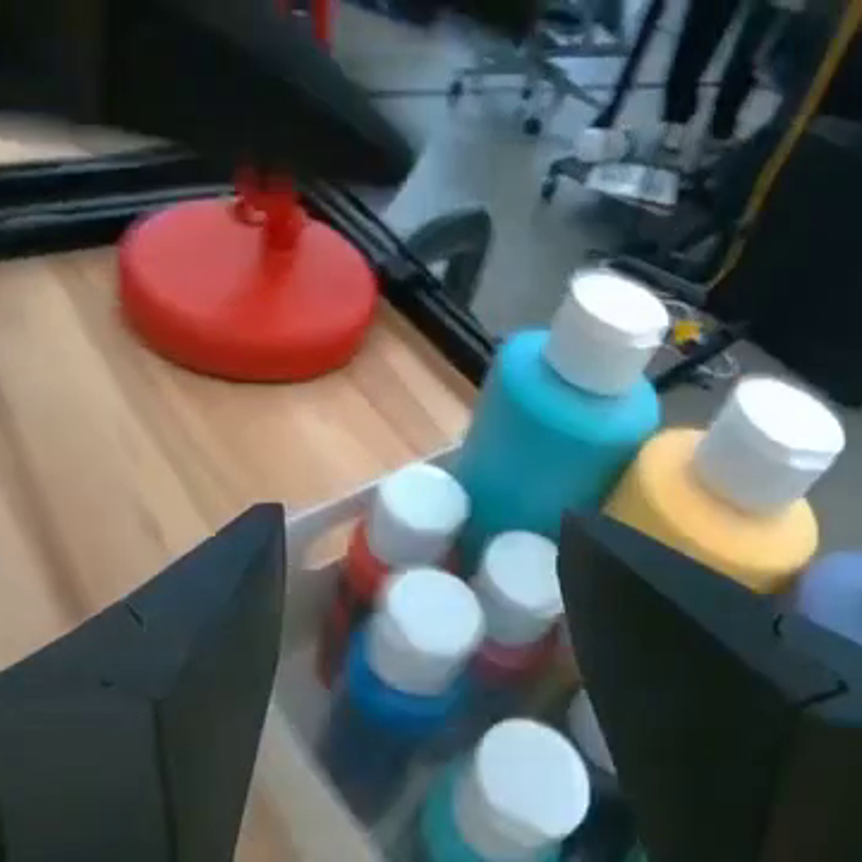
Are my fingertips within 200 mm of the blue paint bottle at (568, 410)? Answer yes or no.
yes

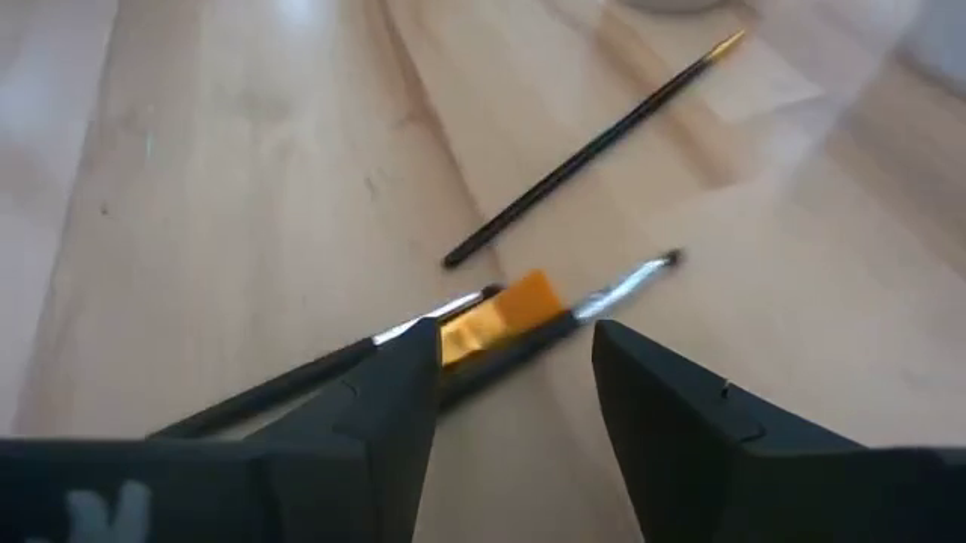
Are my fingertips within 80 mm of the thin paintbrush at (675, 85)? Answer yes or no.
no

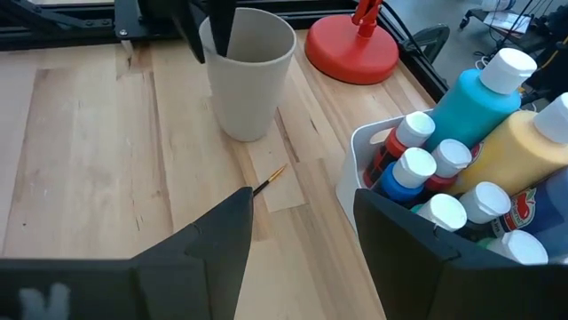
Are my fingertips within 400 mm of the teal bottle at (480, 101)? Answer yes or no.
yes

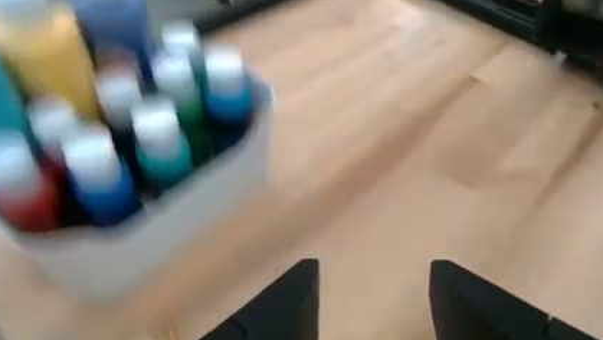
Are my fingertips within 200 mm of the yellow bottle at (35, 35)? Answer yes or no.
no

